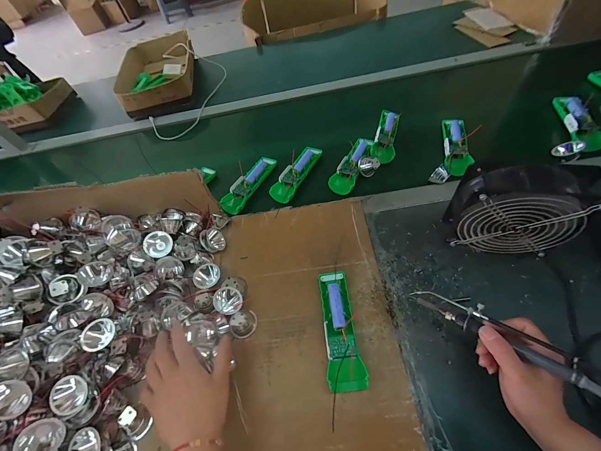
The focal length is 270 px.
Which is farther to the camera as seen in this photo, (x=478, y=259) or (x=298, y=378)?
(x=478, y=259)

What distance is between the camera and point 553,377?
0.871 ft

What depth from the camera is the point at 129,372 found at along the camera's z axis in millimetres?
381

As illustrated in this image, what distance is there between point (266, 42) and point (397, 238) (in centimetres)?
78.3

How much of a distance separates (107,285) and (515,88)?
3.036 ft

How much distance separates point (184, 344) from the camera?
13.70 inches

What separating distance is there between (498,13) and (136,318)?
968mm

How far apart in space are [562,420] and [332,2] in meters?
1.280

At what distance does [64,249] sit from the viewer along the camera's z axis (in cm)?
40.6

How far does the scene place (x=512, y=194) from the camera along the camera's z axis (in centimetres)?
32.2

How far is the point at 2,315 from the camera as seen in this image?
364 millimetres

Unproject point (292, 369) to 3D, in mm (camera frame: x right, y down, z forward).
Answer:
(-10, 199, 372)

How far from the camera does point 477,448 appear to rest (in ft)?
0.980

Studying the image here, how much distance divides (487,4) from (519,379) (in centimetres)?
80.3

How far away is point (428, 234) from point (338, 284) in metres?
0.176

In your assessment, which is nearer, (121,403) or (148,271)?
(121,403)

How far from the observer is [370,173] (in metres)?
0.535

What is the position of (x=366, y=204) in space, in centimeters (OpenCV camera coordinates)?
(12.3, -4.0, 50.2)

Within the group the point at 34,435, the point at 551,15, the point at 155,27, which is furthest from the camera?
the point at 155,27

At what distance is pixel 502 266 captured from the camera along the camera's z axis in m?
0.399

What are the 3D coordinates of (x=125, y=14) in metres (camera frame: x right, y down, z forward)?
(-1.274, -1.541, 1.963)

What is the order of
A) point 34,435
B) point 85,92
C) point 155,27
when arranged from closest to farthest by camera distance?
point 34,435 → point 85,92 → point 155,27

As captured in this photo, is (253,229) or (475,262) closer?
(475,262)
